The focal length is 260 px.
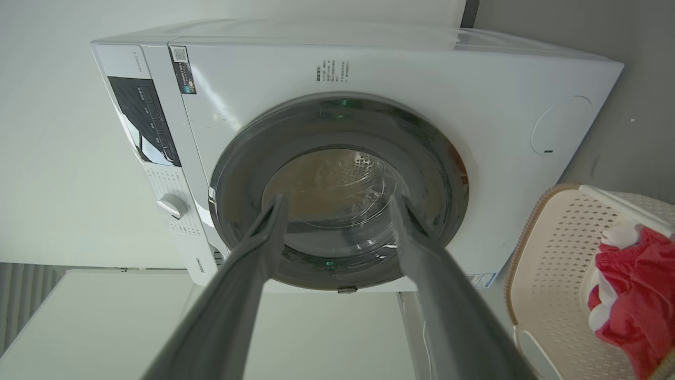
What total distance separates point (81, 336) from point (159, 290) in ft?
1.369

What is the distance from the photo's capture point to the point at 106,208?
139.2cm

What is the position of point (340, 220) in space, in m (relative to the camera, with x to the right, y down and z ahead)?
(0.015, 0.078, 0.627)

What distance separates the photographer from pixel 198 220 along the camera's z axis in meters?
0.553

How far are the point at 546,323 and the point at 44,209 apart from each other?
220.6cm

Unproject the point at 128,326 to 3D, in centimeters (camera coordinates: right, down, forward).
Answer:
(-113.1, 76.4, 139.4)

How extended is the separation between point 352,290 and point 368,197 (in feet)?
0.784

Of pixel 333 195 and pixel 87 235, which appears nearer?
pixel 333 195

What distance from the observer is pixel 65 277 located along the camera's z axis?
1690 mm

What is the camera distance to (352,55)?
1.197 feet

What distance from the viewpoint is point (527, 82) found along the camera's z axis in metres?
0.397

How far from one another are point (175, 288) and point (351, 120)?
174.0cm

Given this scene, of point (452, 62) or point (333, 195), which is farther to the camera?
point (333, 195)

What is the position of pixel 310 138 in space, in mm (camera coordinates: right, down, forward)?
(-38, -78, 410)

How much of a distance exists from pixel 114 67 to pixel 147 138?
116 mm

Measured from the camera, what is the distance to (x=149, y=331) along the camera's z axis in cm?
136.5

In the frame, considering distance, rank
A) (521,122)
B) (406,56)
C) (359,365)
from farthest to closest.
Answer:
1. (359,365)
2. (521,122)
3. (406,56)

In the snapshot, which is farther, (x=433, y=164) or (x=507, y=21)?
(x=507, y=21)

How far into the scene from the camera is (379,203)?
60.5cm

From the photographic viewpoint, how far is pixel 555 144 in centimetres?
46.7

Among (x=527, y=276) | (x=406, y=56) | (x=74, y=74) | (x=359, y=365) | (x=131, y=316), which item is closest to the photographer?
(x=406, y=56)

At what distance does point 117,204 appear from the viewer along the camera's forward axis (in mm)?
1372

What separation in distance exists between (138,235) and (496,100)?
73.04 inches
